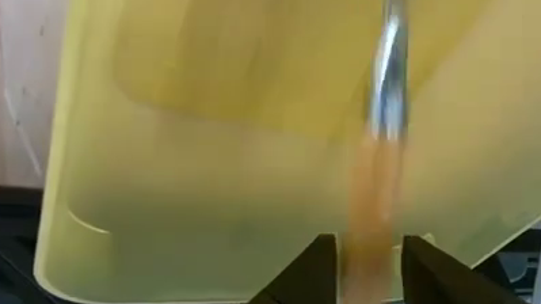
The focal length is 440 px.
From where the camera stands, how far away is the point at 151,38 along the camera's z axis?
0.137 meters

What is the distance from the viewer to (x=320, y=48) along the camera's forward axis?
14.8 cm

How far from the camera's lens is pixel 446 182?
0.150 meters

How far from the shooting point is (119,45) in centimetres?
13.7

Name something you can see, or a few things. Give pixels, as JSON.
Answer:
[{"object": "orange-handled spoon", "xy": [370, 200]}]

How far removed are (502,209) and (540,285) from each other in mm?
105

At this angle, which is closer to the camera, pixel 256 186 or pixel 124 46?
pixel 124 46

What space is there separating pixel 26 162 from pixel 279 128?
9.1cm

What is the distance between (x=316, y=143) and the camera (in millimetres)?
182

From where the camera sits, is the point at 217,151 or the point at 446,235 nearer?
the point at 446,235

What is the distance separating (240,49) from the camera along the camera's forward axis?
0.474ft

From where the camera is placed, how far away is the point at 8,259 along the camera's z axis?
0.546ft

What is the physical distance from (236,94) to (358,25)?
0.048m

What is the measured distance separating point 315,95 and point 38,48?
0.087 meters

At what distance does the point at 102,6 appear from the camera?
12.7cm

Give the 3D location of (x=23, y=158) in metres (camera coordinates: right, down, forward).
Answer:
(-0.085, 0.003, 0.166)

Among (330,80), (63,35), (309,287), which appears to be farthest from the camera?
(330,80)

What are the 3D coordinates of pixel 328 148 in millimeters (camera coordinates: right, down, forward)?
(25, -1, 183)
